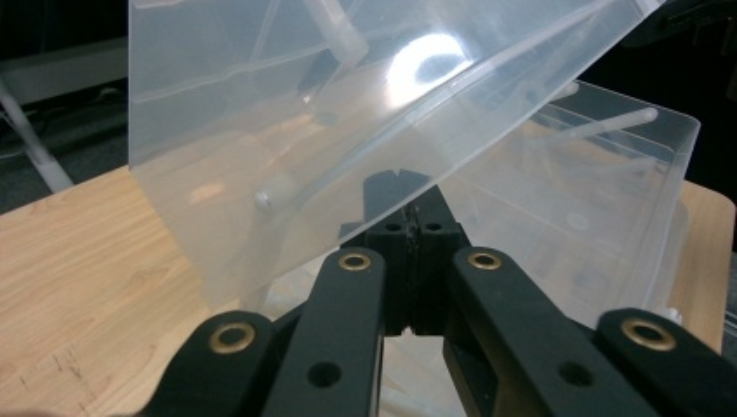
the surface at (x=145, y=284) z distance from camera (millimeters): 331
depth of the surface at (x=372, y=297) (millimeters): 66
estimated 3D distance, the surface at (x=372, y=297) to the surface at (x=19, y=18) (millimeters): 2023
closer: the surface at (x=411, y=379) or the surface at (x=19, y=18): surface at (x=411, y=379)
closest to lens, the surface at (x=522, y=390) or the surface at (x=49, y=165): surface at (x=522, y=390)
est. distance the surface at (x=522, y=390) to the surface at (x=411, y=379) (millimeters): 249
distance from camera to the surface at (x=463, y=364) (millimeters): 72
